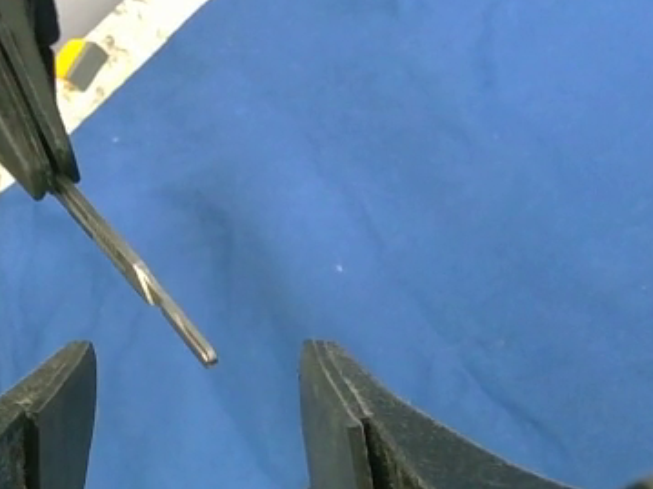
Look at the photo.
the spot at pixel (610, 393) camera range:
303 mm.
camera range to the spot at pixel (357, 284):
384 mm.
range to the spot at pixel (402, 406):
105 mm.
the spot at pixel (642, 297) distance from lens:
315 mm.
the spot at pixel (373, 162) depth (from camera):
419 mm.
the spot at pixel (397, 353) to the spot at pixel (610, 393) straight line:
95 mm.
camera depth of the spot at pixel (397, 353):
354 mm.
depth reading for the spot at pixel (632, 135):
352 mm.
